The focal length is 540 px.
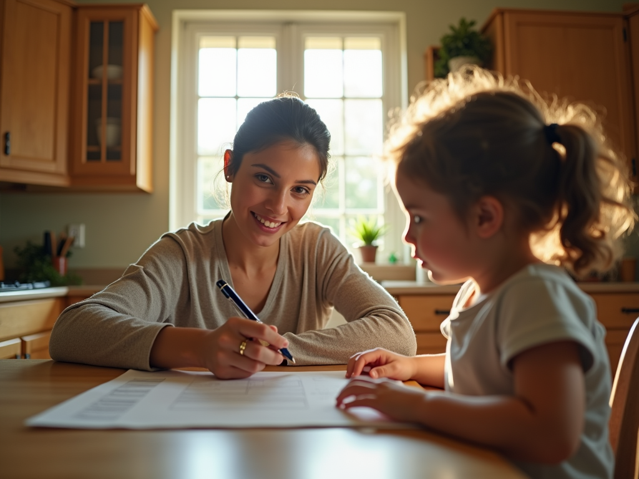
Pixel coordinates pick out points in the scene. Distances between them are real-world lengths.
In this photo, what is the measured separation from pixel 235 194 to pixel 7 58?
2.02 m

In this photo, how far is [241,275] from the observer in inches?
55.4

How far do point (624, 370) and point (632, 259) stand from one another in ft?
7.96

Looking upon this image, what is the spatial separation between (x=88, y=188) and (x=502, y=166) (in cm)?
279

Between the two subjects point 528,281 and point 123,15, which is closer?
point 528,281

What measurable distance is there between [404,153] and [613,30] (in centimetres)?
278

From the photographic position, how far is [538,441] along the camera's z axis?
0.49 metres

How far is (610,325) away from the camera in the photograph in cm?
250

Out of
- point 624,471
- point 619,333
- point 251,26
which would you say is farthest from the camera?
point 251,26

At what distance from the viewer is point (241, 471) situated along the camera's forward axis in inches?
17.4

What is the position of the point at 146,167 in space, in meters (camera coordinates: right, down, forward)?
(-0.99, -0.41, 3.05)

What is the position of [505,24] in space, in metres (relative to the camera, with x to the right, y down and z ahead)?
(0.98, -1.13, 2.82)

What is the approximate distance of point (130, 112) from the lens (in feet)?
9.53

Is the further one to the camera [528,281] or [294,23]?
[294,23]

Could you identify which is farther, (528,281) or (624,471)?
(624,471)

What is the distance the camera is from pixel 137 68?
2912mm

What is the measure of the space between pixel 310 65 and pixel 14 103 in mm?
1693

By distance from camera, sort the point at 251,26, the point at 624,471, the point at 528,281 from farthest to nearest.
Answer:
the point at 251,26 → the point at 624,471 → the point at 528,281

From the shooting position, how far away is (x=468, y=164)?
0.65m

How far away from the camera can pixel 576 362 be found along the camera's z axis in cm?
52

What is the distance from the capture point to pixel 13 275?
3039mm

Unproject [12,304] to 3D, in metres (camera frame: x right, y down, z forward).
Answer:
(-1.25, 0.27, 2.19)

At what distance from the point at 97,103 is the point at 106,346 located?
7.77 ft
